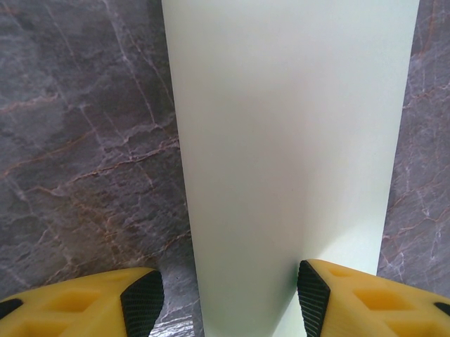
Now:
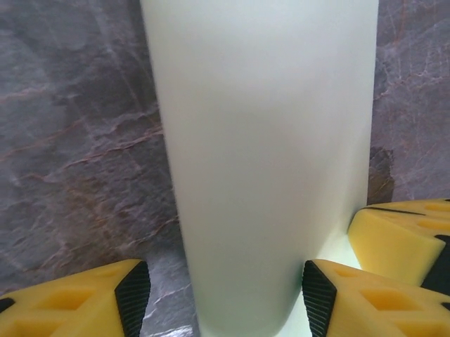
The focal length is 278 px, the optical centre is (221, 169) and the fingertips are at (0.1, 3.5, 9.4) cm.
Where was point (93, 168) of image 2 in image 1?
[104, 181]
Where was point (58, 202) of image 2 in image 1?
[66, 216]
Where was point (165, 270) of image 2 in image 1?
[173, 286]
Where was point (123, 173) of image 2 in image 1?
[134, 187]
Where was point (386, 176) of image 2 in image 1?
[402, 191]
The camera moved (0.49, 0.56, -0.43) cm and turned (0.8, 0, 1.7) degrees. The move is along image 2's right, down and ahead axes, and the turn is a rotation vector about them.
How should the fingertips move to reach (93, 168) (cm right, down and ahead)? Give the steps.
In image 1: (104, 181)
Lens distortion: small
With the camera's turn undone = (104, 181) rotated by (-0.8, 0, -1.7) degrees = (104, 188)
Disparity in y = 188 − 168 = 20 px
Pixels from centre = 188 − 169 = 19 px
Depth = (focal length × move down − pixels from centre × move ahead) / disparity = (278 × 0.56 − 19 × (-0.43)) / 20 = (155.68 − (-8.17)) / 20 = 163.85 / 20 = 8.2 cm
Right of the camera = (x − centre x) × depth / focal length = (93 − 221) × 8.2 / 278 = -3.8 cm
Down from the camera = (y − centre y) × depth / focal length = (168 − 169) × 8.2 / 278 = 0.0 cm
From the fingertips = (right, down, depth) − fingertips = (-3.8, 0.0, 8.2) − (0.1, 3.5, 9.4) = (-3.9, -3.5, -1.2) cm
Between the fingers? no
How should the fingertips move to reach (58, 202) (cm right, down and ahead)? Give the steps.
In image 1: (66, 216)
Lens distortion: small
With the camera's turn undone = (66, 216) rotated by (-0.8, 0, -1.7) degrees = (67, 225)
Disparity in y = 225 − 202 = 23 px
Pixels from centre = 225 − 169 = 56 px
Depth = (focal length × move down − pixels from centre × move ahead) / disparity = (278 × 0.56 − 56 × (-0.43)) / 23 = (155.68 − (-24.08)) / 23 = 179.76 / 23 = 7.8 cm
Right of the camera = (x − centre x) × depth / focal length = (58 − 221) × 7.8 / 278 = -4.6 cm
Down from the camera = (y − centre y) × depth / focal length = (202 − 169) × 7.8 / 278 = 0.9 cm
From the fingertips = (right, down, depth) − fingertips = (-4.6, 0.9, 7.8) − (0.1, 3.5, 9.4) = (-4.7, -2.6, -1.6) cm
Between the fingers? no
